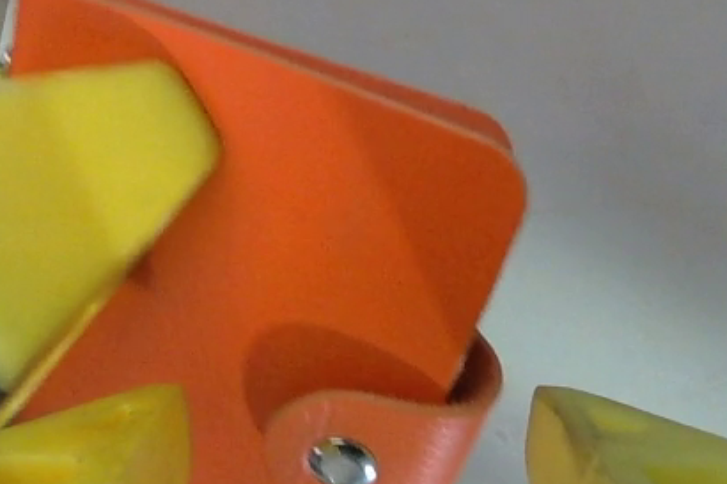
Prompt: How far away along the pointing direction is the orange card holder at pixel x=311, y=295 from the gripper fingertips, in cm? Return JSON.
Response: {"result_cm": 1.0}

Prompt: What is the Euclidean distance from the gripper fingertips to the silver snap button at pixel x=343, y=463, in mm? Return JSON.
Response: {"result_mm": 8}

